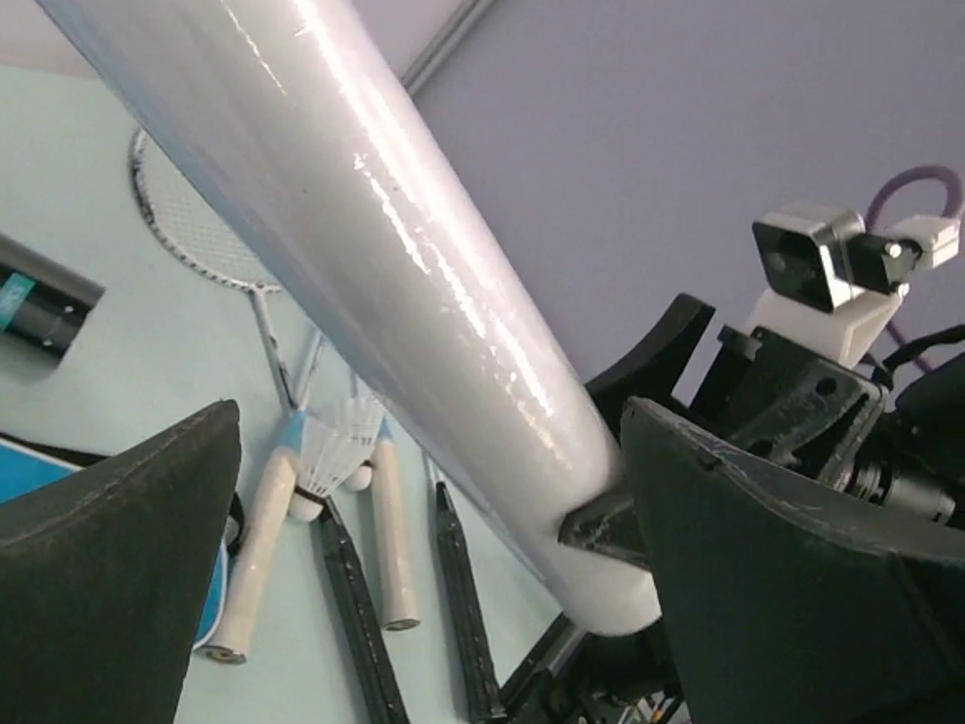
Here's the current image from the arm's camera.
Prompt: To slide the white racket handle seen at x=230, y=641 to the nearest side edge of the photo, which way should it move, right or left?
Response: left

Prompt: Which side edge of the image, right or left, would the white racket handle reach first if pushed sideways along the shortest route out?
Response: left

Prompt: To make the tube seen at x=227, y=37 as far from the camera as the white shuttlecock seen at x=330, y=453, which way would the tube need to move, away from the camera or toward the camera?
Response: away from the camera

Prompt: Is the white shuttlecock closer to the left or right edge of the photo?
Response: left

Prompt: When painting this scene from back to front, would the tube be painted before the white shuttlecock?
Response: no

Prompt: Want the tube farther from the image centre? Push it from which side, left or right?
Response: right

